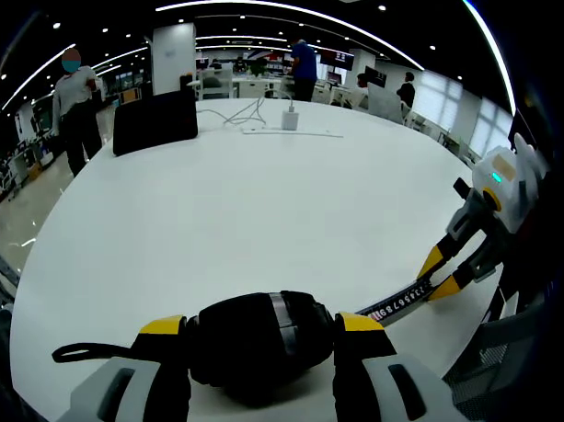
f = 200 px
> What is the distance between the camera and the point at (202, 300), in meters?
0.152
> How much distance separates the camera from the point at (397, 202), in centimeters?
31.6
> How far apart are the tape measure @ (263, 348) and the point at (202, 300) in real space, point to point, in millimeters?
111
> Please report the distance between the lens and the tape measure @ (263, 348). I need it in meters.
0.064
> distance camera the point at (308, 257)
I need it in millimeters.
204
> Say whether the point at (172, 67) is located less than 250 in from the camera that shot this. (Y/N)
Y
